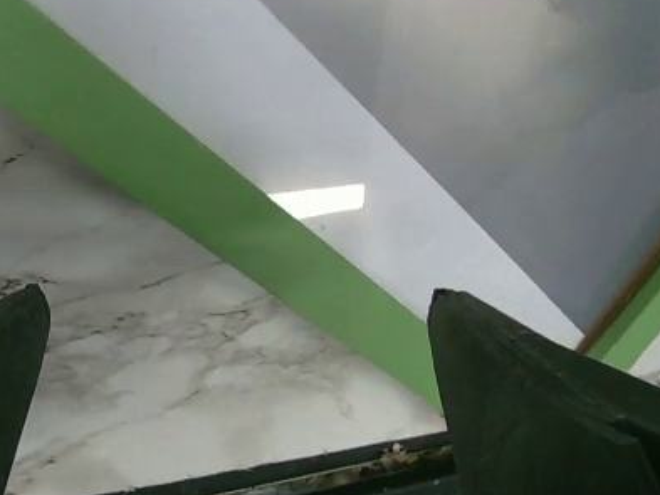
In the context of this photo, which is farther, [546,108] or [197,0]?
[546,108]

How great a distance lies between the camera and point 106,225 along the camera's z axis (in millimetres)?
174

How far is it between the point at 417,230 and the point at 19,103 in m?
0.134

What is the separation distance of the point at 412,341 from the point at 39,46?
160 mm

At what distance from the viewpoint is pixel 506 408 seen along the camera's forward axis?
0.353 ft

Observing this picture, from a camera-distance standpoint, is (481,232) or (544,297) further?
(544,297)

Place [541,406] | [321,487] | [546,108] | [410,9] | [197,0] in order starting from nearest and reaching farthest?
[541,406] → [197,0] → [410,9] → [546,108] → [321,487]

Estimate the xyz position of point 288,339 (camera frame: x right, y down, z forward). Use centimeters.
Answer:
(-1.4, 3.1, 22.1)

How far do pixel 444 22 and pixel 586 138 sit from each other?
84 mm

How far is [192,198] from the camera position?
0.181 m

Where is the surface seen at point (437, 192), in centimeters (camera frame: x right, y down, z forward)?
(3.6, -1.9, 22.7)

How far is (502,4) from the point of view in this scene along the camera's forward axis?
0.209 meters

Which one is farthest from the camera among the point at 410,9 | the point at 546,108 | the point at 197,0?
the point at 546,108

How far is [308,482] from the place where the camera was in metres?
0.258

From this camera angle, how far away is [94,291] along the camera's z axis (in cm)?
18.0

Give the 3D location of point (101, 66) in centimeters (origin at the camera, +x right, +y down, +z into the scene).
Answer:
(-5.6, -4.5, 15.5)

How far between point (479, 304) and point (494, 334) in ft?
0.059

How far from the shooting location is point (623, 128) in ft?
0.855

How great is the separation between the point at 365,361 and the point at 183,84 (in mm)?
122

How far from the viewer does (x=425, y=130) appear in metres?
0.214

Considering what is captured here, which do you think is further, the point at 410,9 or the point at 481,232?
the point at 481,232

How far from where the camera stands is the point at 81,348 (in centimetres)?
18.5

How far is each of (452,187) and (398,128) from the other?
0.034 metres
